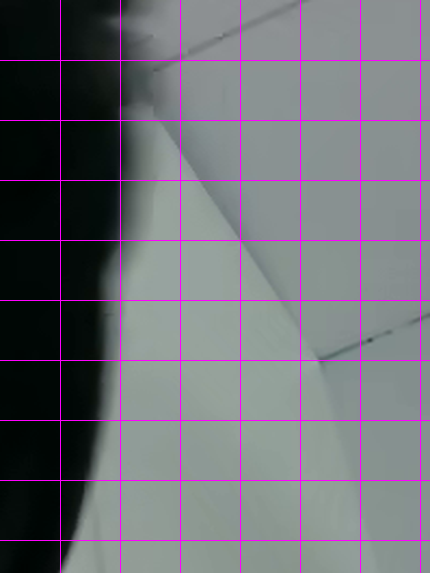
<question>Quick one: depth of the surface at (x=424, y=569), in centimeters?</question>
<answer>118.6 cm</answer>
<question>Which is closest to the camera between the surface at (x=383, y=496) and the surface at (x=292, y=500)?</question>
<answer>the surface at (x=292, y=500)</answer>
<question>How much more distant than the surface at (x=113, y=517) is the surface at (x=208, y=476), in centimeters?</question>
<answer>18.8 cm</answer>
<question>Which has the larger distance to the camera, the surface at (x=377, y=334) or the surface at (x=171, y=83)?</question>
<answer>the surface at (x=377, y=334)</answer>
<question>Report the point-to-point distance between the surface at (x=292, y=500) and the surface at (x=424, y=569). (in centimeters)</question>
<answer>23.2 cm</answer>
